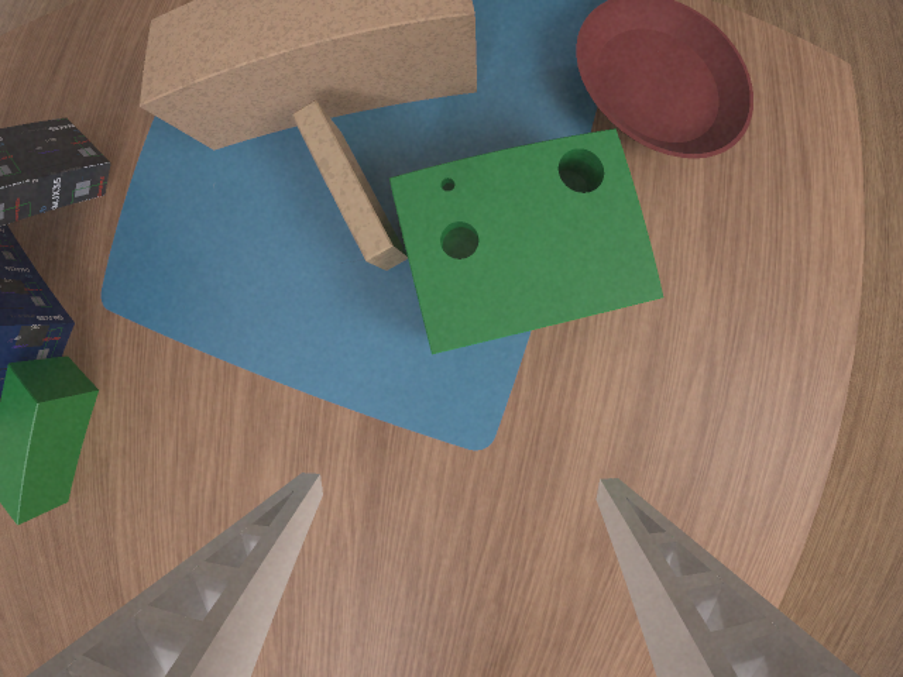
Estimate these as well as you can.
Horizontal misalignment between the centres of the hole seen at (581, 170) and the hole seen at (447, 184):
5.1 cm
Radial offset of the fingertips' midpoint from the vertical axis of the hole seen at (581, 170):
10.5 cm
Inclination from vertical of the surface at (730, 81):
39 deg
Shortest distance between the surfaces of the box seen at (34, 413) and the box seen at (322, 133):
20.1 cm
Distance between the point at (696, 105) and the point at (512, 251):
14.3 cm
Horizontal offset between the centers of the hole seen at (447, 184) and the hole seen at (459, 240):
2.2 cm
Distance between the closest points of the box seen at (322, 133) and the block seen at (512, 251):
0.5 cm
